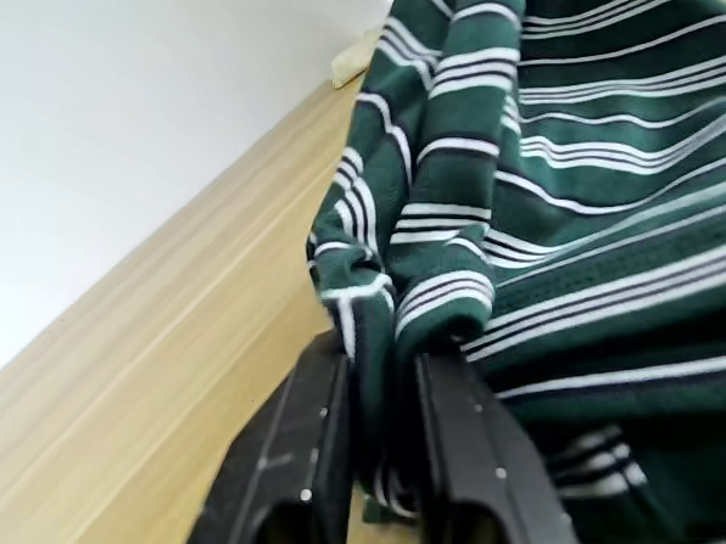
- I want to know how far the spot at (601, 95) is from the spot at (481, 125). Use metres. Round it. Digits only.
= 0.08
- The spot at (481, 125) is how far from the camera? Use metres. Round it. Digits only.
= 0.10
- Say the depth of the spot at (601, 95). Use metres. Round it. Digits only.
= 0.14
